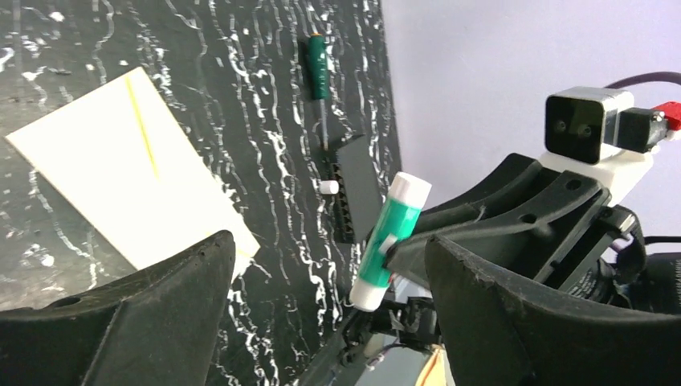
In this wrist-cam shot, is the green glue stick seen at column 409, row 189 on the left or the right side of the fingers?

The green glue stick seen at column 409, row 189? right.

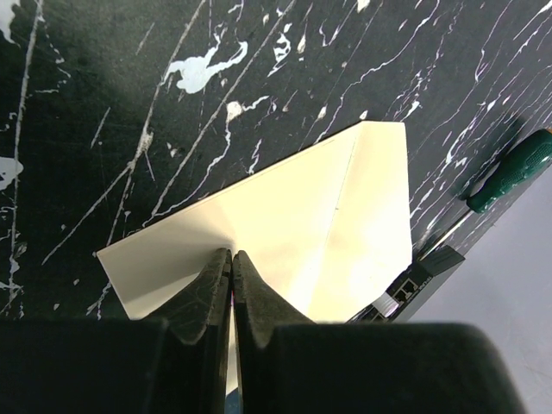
In this wrist-cam shot, is the green-handled screwdriver seen at column 533, row 153 on the left or the right side of the fingers?

The green-handled screwdriver seen at column 533, row 153? right.

